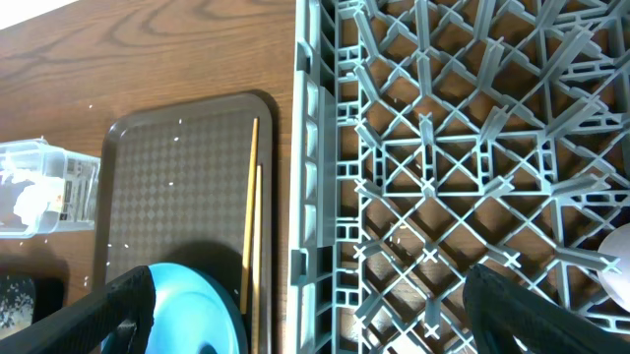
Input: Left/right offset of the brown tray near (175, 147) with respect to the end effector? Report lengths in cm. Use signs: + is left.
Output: 19.7
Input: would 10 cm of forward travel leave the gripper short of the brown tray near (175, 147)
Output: Yes
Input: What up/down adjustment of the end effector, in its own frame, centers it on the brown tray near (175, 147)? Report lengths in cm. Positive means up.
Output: -8.2
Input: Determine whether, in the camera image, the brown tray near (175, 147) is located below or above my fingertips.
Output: Above
